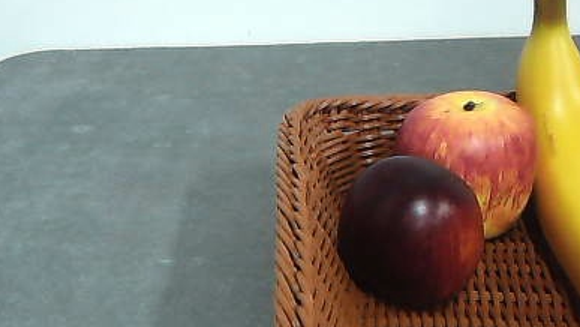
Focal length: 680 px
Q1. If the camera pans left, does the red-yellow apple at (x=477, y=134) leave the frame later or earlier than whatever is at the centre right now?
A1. Earlier.

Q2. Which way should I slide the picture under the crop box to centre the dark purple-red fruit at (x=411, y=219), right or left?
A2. Left.

